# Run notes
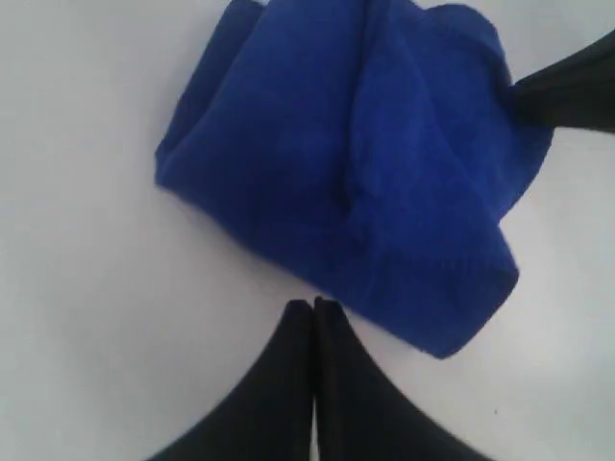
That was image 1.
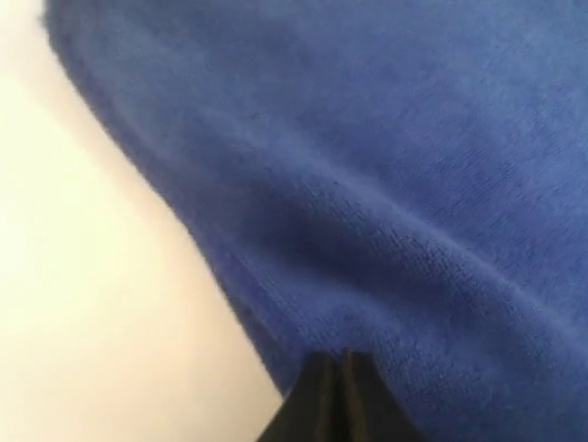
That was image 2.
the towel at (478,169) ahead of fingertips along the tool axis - 0.045 m
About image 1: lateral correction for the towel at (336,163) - right
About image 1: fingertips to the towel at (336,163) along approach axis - 0.129 m
